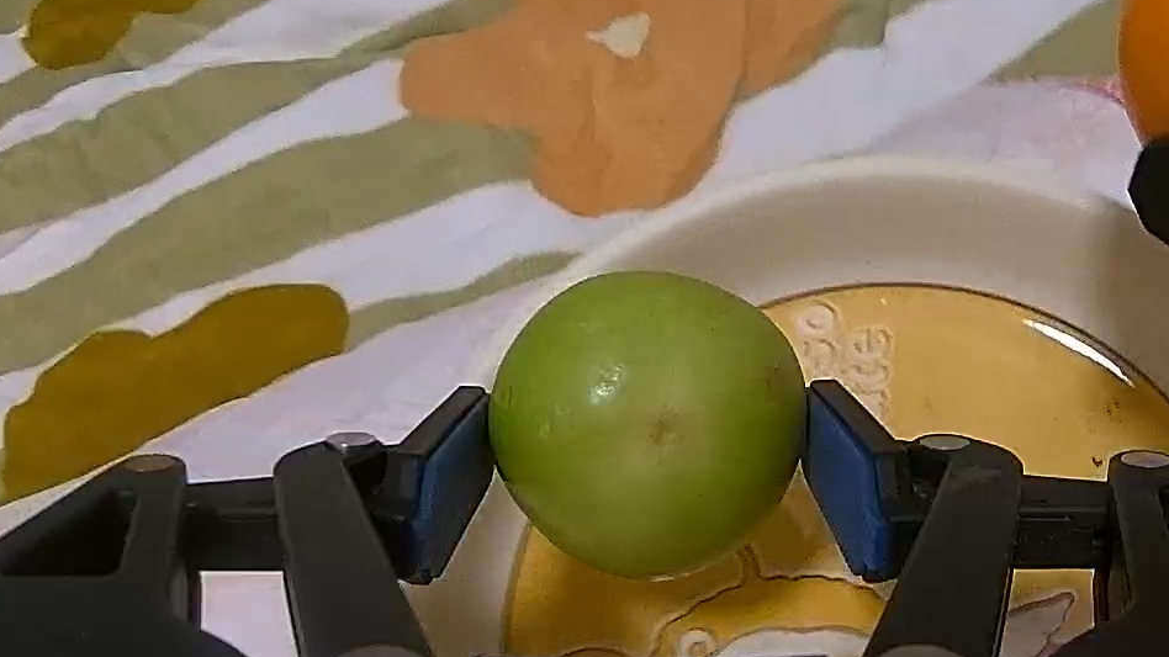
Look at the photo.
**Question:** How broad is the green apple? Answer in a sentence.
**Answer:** The green apple is roughly 4.8 centimeters across.

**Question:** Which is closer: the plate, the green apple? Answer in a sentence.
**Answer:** Comparing the plate and the green apple, the smaller distance from the camera belongs to the green apple.

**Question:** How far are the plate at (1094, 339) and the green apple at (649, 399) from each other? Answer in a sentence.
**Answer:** The real-world distance between the plate at (1094, 339) and the green apple at (649, 399) is approximately 13.0 centimeters.

